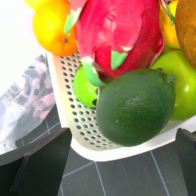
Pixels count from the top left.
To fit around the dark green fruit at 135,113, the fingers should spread 7.0 cm.
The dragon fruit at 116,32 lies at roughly 15.7 cm from the camera.
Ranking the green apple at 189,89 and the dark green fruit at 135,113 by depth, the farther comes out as the green apple.
